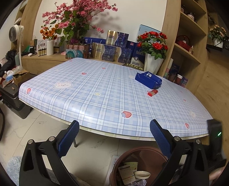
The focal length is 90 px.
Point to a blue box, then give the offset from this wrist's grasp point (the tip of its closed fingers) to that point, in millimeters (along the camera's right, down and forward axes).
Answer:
(148,80), offset (180, -112, 293)

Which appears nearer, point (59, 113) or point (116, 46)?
point (59, 113)

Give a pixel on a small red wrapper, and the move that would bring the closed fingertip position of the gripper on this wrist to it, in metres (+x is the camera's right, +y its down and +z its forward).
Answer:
[152, 92], offset (0.177, -0.045, 0.242)

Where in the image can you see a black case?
[12,100]

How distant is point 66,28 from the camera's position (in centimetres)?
69.0

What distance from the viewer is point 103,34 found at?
0.882 metres

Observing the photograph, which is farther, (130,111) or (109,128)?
(130,111)

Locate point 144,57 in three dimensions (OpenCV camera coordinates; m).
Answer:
(0.340, -0.421, 0.876)

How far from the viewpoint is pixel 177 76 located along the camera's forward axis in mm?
731

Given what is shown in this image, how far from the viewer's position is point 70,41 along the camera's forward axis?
0.802 meters

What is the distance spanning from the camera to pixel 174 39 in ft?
1.634

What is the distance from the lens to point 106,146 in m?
0.594

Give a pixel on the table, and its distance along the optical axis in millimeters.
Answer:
[88, 88], 302 millimeters

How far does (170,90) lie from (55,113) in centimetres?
61.9

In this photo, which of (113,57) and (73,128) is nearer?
(73,128)

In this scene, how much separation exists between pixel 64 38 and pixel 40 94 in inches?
37.29

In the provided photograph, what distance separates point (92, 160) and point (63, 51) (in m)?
1.290

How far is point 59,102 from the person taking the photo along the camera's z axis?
8.50 inches

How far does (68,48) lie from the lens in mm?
655

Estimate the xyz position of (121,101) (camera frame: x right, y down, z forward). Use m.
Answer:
(0.024, 0.022, 0.281)

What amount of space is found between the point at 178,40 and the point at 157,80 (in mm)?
723
